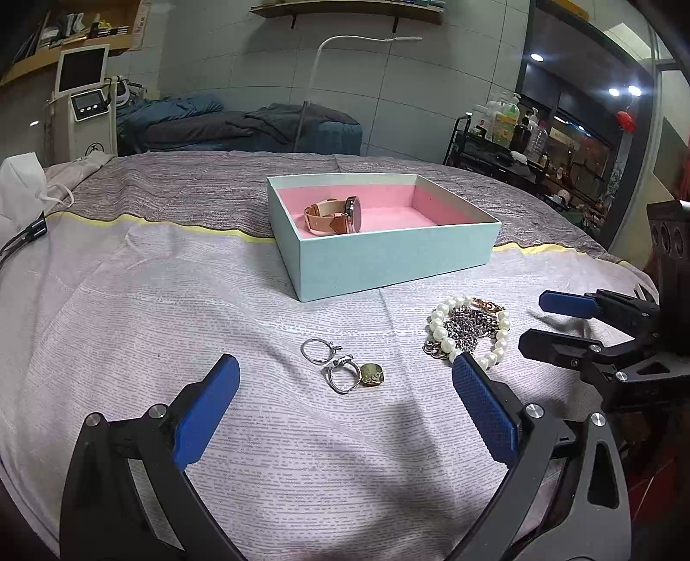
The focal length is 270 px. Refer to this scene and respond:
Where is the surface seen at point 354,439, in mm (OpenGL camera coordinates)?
(5, -72, -104)

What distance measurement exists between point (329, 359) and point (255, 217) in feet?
0.64

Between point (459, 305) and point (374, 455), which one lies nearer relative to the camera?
point (374, 455)

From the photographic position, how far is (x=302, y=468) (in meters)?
0.09

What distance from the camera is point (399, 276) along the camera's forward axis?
205 mm

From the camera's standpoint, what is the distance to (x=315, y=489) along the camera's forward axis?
0.274 feet

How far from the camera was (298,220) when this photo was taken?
285mm

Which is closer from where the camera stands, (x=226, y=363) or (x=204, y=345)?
(x=226, y=363)

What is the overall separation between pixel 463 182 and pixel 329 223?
1.278ft

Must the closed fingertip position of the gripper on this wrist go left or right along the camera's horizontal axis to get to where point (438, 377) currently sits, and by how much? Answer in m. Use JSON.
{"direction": "right", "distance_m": 0.056}

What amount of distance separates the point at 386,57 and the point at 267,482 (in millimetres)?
1702

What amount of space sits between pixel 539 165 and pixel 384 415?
1.02 metres

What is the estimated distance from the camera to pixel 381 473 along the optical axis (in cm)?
8.9

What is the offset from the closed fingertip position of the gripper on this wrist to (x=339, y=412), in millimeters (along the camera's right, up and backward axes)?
(-2, -32, 10)

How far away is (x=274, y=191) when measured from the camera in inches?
8.78

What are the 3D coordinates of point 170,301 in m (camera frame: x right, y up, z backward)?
(-0.114, -0.015, -0.147)

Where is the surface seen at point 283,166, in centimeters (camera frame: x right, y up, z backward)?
(-11.0, 20.4, -44.4)

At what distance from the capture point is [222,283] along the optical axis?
0.17 meters

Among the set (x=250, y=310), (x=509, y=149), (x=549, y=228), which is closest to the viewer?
(x=250, y=310)

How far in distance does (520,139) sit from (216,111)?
189.6 cm

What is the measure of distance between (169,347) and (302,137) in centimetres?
97.6

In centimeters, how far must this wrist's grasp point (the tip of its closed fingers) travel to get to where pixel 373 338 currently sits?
3.8

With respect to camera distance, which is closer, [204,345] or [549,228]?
[204,345]

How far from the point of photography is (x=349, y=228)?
0.823 ft

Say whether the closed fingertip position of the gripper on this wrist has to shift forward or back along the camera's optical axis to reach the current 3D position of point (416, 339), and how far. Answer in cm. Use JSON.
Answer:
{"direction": "forward", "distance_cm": 3.5}

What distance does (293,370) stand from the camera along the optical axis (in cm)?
13.3

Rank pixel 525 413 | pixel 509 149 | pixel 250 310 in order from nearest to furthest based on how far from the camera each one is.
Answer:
pixel 525 413 < pixel 250 310 < pixel 509 149
